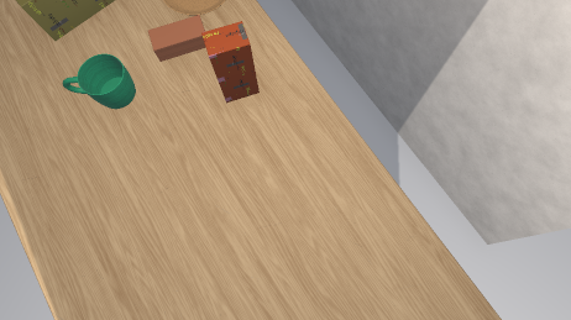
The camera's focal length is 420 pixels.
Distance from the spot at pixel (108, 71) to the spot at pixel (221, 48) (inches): 10 in
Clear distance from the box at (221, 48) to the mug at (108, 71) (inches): 6 in
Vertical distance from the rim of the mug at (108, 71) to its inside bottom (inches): 3 in
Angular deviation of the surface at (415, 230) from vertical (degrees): 90°
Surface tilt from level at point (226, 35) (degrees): 0°
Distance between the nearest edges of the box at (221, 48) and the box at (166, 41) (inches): 3 in
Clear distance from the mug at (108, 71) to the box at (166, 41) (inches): 2 in
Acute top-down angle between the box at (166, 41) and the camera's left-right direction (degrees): 20°
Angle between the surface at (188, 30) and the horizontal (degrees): 0°
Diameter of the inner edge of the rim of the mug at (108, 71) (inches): 3 in
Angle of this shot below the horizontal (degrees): 74°
